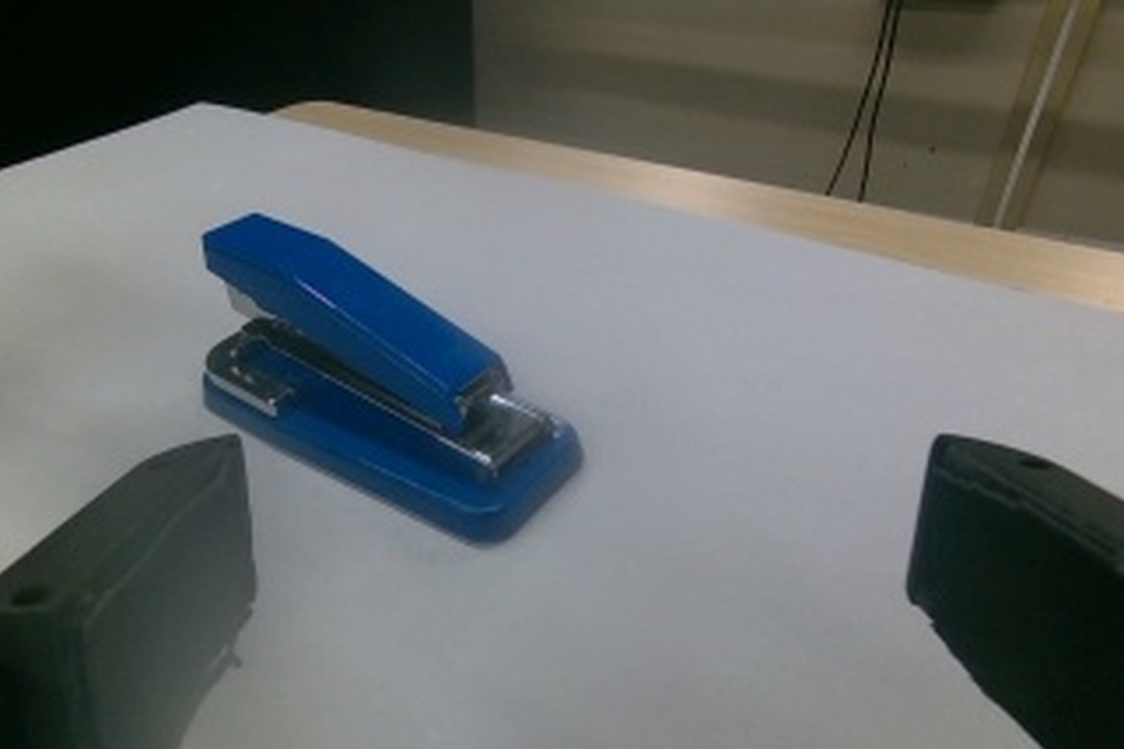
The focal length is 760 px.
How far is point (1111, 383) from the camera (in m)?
0.24
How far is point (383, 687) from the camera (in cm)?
17.3
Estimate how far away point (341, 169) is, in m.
0.44
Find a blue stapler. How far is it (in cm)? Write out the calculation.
Location: (348, 376)
Edges: (321, 467), (419, 304)
Apparent size = √((419 - 321)² + (467 - 304)²) = 190 px
Physical size ≈ 5.7 cm
Distance from the camera = focal length × physical size / apparent size = 760 × 5.7 / 190 = 22.8 cm
